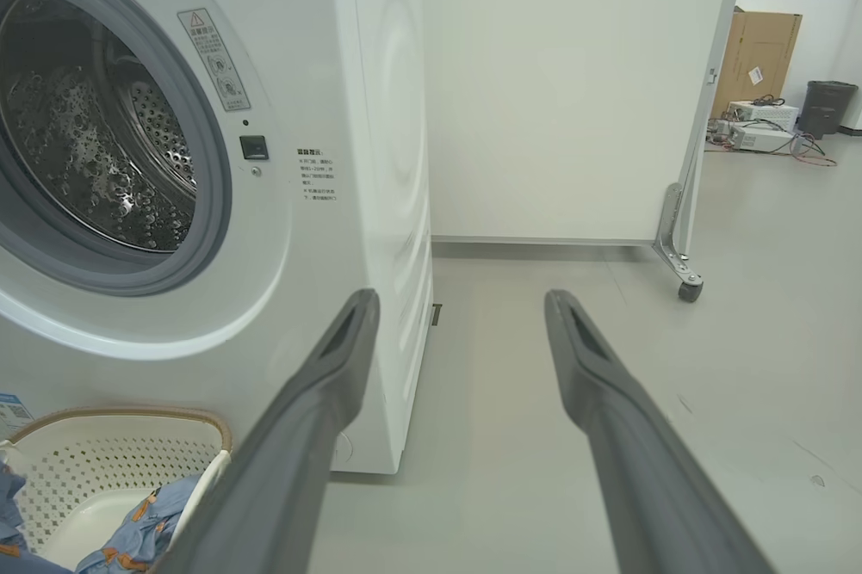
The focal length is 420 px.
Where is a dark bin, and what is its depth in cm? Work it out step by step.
Location: (828, 106)
Opposite edges: (804, 103), (844, 114)
Size in pixels = √((844 - 804)² + (114 - 103)²) = 41 px
Physical size ≈ 22.6 cm
Depth = focal length · physical size / size in pixels = 420 · 22.6 / 41 = 231.5 cm
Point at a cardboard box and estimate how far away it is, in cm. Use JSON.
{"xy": [757, 48], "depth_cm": 243.9}
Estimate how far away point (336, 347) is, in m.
0.098
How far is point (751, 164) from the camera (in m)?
1.907
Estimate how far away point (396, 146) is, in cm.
49.9
